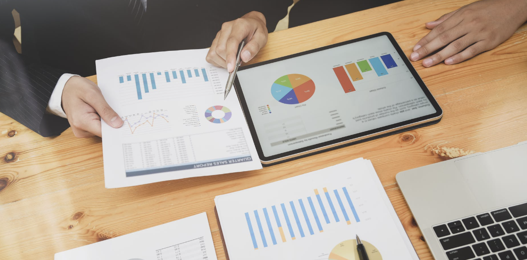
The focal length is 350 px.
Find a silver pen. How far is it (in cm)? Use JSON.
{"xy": [234, 71], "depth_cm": 52.2}
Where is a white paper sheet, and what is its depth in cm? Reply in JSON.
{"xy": [171, 120], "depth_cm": 48.9}
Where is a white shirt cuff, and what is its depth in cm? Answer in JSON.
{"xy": [58, 96], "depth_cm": 52.6}
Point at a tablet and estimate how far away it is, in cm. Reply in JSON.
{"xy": [332, 97], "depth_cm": 52.2}
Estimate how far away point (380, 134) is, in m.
0.497
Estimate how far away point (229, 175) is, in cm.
47.6
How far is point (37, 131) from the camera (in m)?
0.513
